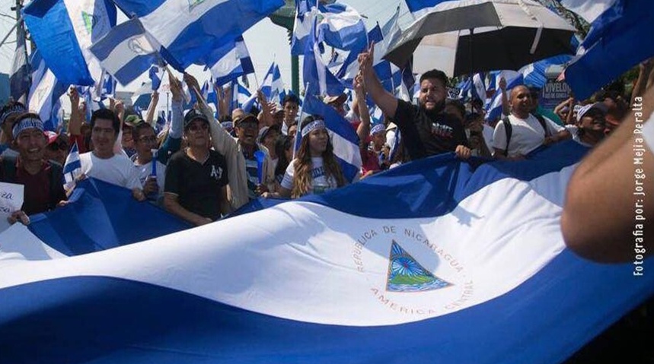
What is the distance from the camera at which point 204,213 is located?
4.99m

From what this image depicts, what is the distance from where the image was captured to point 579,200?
87 centimetres

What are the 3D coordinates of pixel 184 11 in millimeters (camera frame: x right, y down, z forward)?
(-1285, -1539, 5681)

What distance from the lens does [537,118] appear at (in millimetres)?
6245

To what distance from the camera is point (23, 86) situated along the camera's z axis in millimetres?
10332

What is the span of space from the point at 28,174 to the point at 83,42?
3.05m

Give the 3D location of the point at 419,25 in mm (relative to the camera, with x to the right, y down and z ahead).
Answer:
(866, -1474, 5914)

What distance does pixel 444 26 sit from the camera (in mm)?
5856

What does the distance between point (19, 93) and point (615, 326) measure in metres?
9.77

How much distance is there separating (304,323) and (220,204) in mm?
2065

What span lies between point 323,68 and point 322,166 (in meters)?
1.96

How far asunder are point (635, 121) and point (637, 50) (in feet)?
14.8

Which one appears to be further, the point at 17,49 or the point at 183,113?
the point at 17,49

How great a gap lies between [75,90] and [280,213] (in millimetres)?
5077

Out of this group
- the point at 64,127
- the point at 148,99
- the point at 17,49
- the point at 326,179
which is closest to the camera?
the point at 326,179

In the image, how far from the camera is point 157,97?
942 centimetres

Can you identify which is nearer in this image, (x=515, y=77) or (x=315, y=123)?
(x=315, y=123)

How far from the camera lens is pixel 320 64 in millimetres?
6891

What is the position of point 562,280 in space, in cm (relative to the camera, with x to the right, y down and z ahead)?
(121, 50, 323)

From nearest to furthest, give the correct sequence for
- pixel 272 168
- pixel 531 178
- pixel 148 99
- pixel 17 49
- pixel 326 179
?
pixel 531 178, pixel 326 179, pixel 272 168, pixel 17 49, pixel 148 99

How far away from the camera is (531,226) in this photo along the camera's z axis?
3.89 meters

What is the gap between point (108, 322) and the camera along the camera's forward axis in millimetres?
3186

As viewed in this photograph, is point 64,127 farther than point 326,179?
Yes
